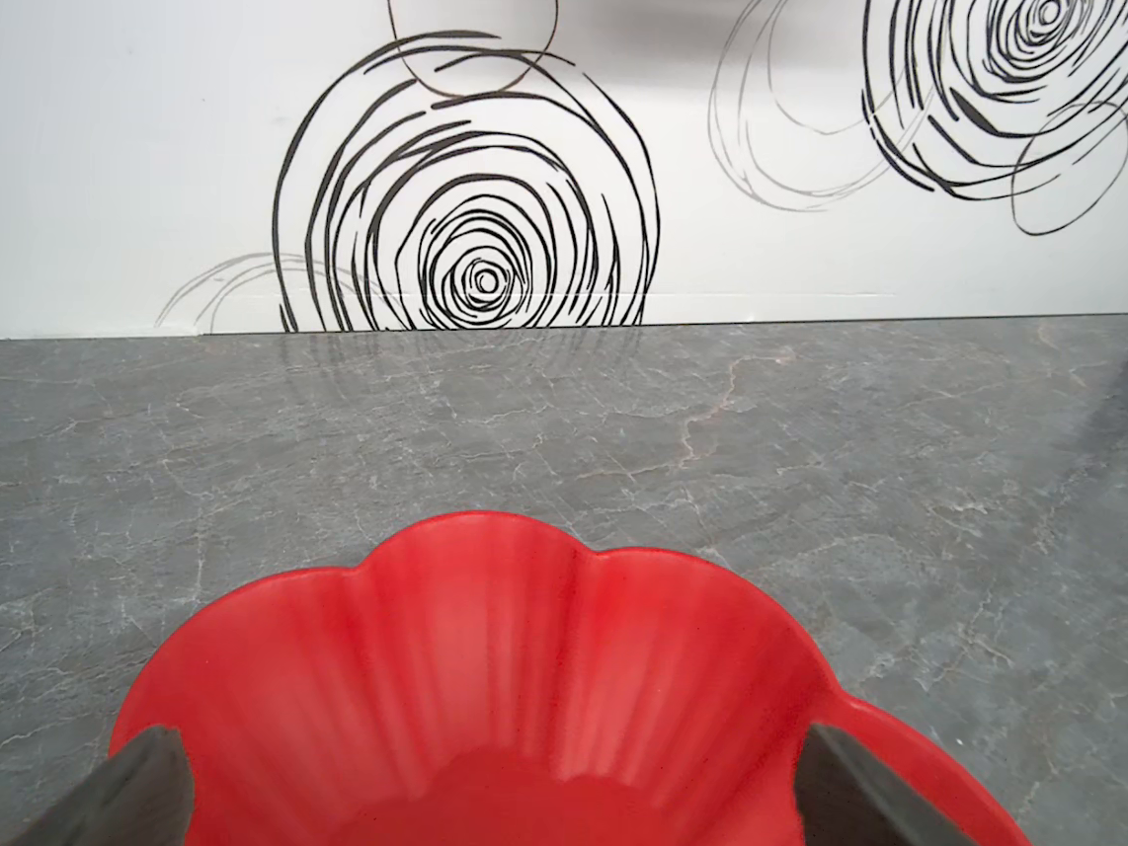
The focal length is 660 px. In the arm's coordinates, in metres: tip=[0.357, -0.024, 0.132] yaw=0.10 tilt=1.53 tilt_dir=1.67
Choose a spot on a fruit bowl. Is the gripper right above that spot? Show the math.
Fruit bowl: pixel (491, 727)
Spot straight below the gripper: below the image
Gap right in the image: about 0.009 m
Gap up in the image: about 0.092 m
Image right, in the arm's axes = (cos(yaw), sin(yaw)) = (cos(0.10), sin(0.10)) = (0.995, 0.100)
Image up, in the arm's axes = (-sin(yaw), cos(yaw)) = (-0.100, 0.995)
Move = gap right * image right + gap up * image up = 0.009 * (0.995, 0.100) + 0.092 * (-0.100, 0.995) = (0.000, 0.092) m
New position = tip + move = (0.357, -0.024) + (0.000, 0.092) = (0.357, 0.068) m
Distance to move = sqrt(0.000^2 + 0.092^2) = 0.092 m
Lined up (within 0.02 m)? 0.092 >= 0.02, so no
